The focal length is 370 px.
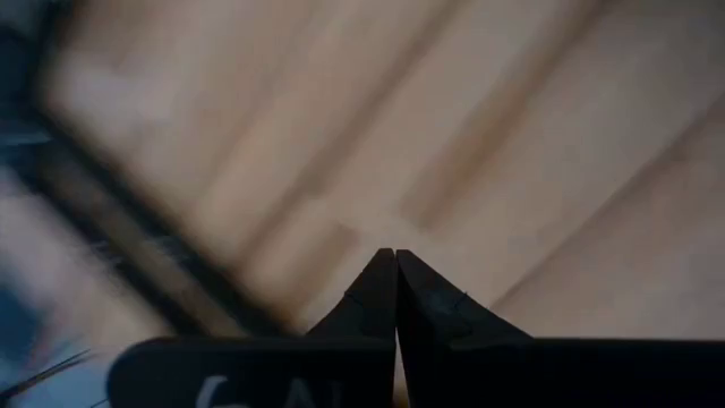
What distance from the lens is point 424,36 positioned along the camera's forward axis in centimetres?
22.9

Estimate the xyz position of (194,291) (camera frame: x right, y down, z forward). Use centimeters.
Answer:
(-14.4, 7.1, 30.9)

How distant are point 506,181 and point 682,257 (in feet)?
0.351

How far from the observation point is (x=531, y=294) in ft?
0.779

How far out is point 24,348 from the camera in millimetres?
390

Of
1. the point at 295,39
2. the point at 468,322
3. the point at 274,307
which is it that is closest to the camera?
the point at 468,322

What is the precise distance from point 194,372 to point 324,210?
235 millimetres

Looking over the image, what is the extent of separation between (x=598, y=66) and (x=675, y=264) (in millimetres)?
124

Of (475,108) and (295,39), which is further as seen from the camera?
(295,39)

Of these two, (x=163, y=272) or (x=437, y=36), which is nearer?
(x=437, y=36)

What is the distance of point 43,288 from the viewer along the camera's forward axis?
1.206ft

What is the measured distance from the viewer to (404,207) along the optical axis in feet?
0.825

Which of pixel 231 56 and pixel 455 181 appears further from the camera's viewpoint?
pixel 231 56

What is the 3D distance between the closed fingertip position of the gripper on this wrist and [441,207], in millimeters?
142

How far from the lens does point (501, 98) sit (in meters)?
0.223

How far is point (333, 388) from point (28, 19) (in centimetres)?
40.9

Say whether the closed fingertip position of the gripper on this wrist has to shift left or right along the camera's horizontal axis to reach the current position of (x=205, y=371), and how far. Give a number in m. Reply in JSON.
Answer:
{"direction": "left", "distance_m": 0.025}

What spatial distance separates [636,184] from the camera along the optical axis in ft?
0.689

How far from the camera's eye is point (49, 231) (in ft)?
1.143

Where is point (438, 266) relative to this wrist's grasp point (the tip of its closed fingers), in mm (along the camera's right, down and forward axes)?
(41, 22, 142)

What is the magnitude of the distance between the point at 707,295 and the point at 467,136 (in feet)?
0.543

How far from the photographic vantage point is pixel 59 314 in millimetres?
368

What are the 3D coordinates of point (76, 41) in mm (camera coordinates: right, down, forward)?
(-243, -140, 305)

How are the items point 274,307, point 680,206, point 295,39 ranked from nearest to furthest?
point 680,206 < point 295,39 < point 274,307

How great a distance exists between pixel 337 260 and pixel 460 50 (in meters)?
0.164

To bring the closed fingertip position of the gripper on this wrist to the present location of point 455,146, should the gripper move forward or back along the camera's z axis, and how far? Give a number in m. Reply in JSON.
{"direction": "forward", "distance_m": 0.125}

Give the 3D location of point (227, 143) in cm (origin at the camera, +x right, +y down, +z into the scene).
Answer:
(-10.6, -5.0, 28.2)
